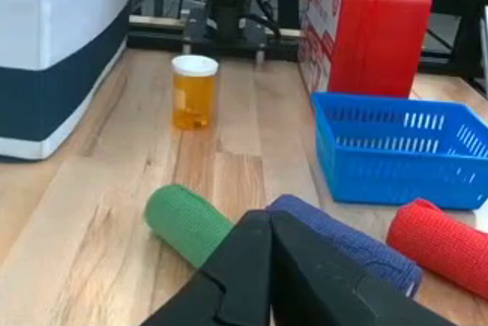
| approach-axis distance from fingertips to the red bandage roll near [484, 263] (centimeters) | 17.0 |
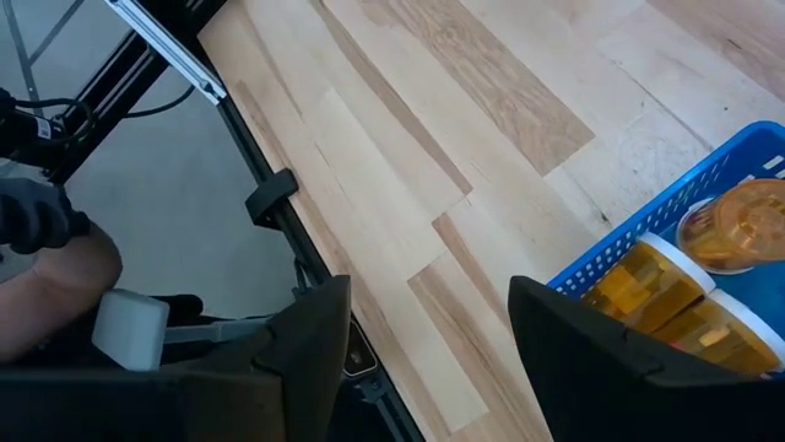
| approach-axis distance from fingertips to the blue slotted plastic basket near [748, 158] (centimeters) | 11.8 |
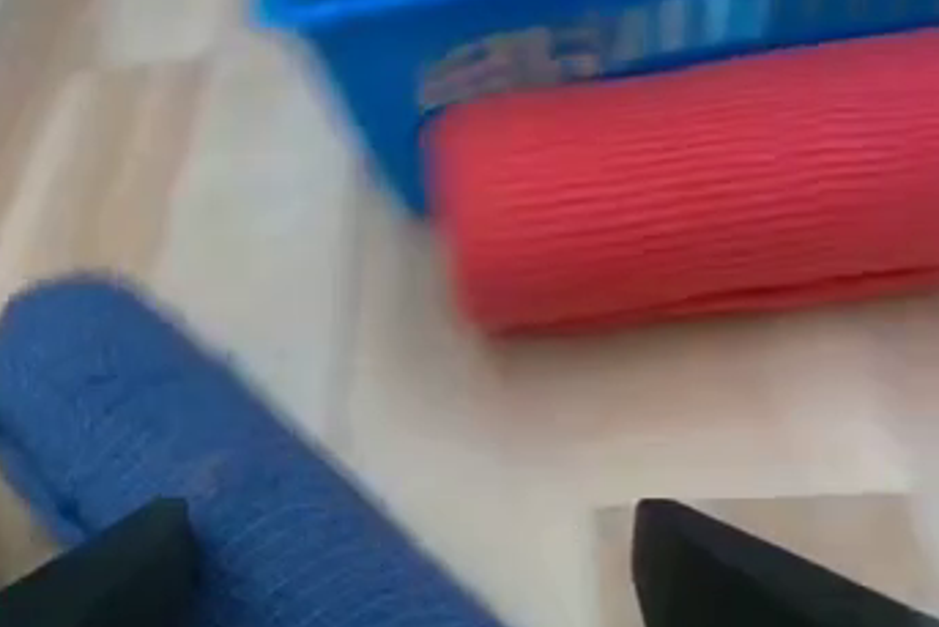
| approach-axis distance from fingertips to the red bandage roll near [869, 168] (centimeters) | 3.5 |
